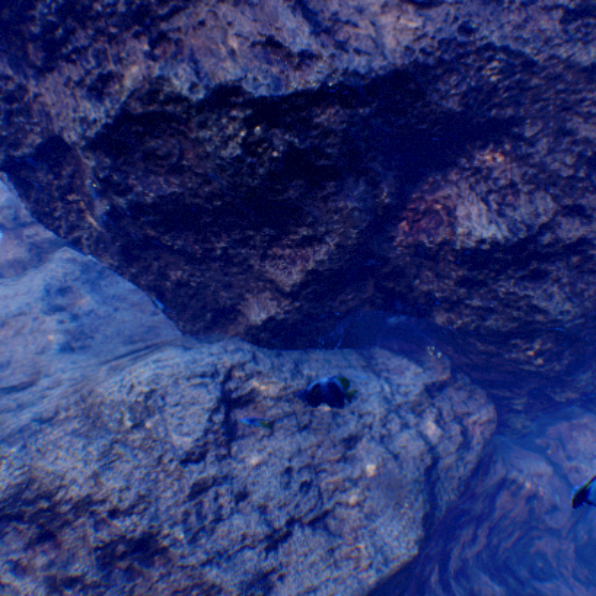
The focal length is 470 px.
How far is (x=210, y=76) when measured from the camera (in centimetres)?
290

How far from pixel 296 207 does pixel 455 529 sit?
446 cm

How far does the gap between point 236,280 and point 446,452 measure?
2826 mm

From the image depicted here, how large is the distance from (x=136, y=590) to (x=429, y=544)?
308cm

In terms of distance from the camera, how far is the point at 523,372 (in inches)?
198

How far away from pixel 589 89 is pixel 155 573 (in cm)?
505

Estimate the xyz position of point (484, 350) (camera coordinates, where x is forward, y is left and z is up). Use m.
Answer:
(4.84, -1.84, -0.48)

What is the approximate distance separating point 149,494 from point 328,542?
159 cm

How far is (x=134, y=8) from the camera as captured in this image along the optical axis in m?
2.82

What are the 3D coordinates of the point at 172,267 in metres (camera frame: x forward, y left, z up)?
(4.19, 1.14, 0.30)

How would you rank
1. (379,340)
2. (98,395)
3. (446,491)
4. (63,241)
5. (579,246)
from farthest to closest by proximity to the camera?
(63,241) → (379,340) → (446,491) → (98,395) → (579,246)

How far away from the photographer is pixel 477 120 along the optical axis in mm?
3606

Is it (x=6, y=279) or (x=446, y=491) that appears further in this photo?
(x=6, y=279)

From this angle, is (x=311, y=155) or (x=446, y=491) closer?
(x=311, y=155)

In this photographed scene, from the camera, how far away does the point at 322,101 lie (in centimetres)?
309

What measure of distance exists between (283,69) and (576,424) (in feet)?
21.3

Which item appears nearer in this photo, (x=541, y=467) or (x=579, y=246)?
(x=579, y=246)

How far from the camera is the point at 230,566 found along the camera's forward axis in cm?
405

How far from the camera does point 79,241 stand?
4256mm

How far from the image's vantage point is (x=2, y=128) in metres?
3.33

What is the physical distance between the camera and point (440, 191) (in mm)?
4013

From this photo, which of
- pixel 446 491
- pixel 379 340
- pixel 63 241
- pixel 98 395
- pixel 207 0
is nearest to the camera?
pixel 207 0

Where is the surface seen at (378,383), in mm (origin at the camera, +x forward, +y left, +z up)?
(5106, -826, -861)
